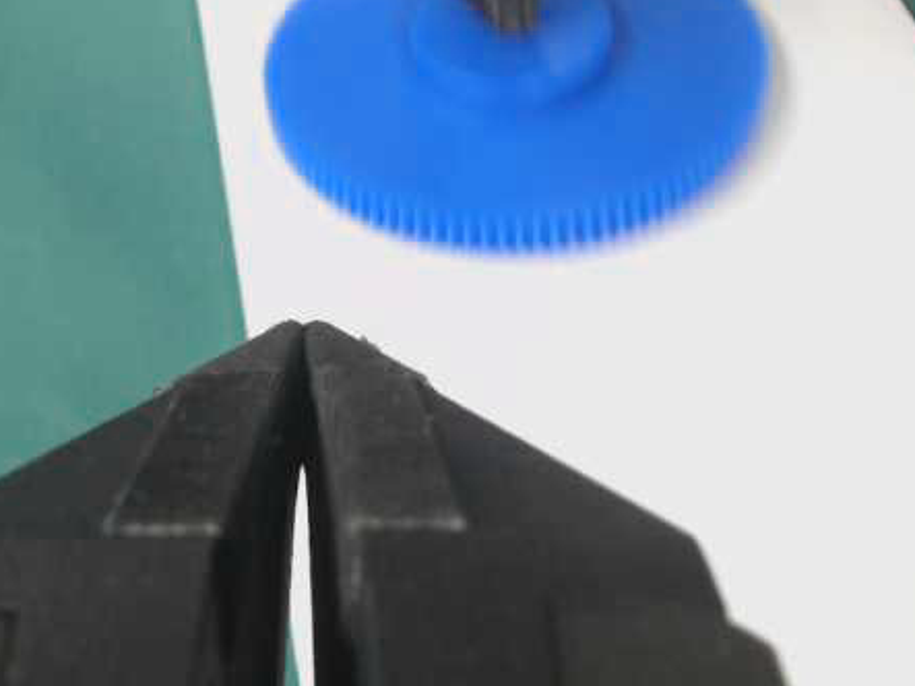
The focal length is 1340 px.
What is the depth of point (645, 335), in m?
0.359
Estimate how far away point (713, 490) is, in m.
0.329
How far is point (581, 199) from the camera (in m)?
0.383
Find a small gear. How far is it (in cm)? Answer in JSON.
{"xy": [457, 133], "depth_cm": 40.3}
